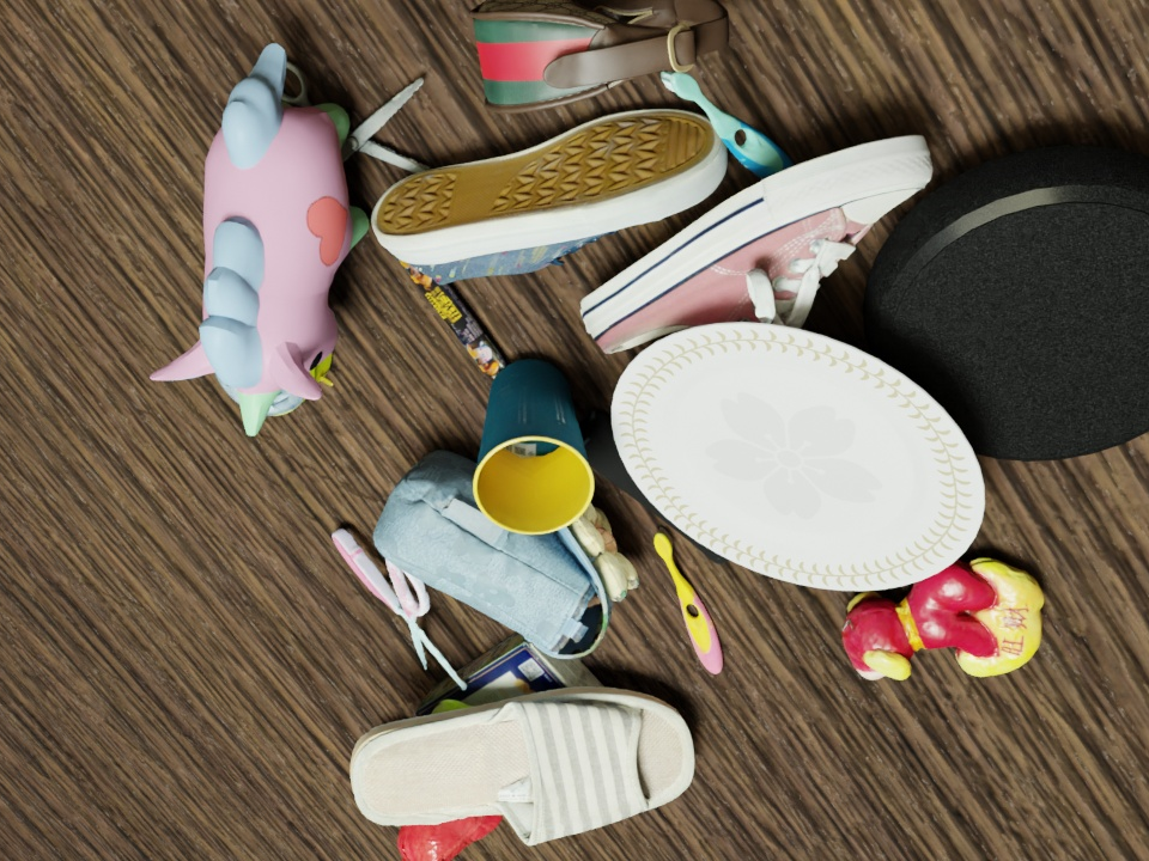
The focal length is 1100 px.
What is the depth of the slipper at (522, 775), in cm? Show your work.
Opposite edges: (355, 803), (691, 734)
True size across the line of sight ~ 26.9 cm
Apparent size = sqrt((691 - 355)**2 + (803 - 734)**2) = 343 px
Distance from the camera = focal length * true size / apparent size = 1100 * 26.9 / 343 = 86.3 cm
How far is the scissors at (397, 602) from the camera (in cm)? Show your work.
Opposite edges: (343, 528), (463, 690)
True size across the line of sight ~ 16.3 cm
Apparent size = sqrt((463 - 343)**2 + (690 - 528)**2) = 202 px
Distance from the camera = focal length * true size / apparent size = 1100 * 16.3 / 202 = 88.8 cm
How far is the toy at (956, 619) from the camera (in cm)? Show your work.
Opposite edges: (844, 622), (1042, 616)
True size across the line of sight ~ 13.7 cm
Apparent size = sqrt((1042 - 844)**2 + (622 - 616)**2) = 198 px
Distance from the camera = focal length * true size / apparent size = 1100 * 13.7 / 198 = 76.1 cm
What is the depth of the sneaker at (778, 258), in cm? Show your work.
Opposite edges: (605, 353), (925, 140)
True size across the line of sight ~ 23.7 cm
Apparent size = sqrt((925 - 605)**2 + (353 - 140)**2) = 384 px
Distance from the camera = focal length * true size / apparent size = 1100 * 23.7 / 384 = 67.9 cm
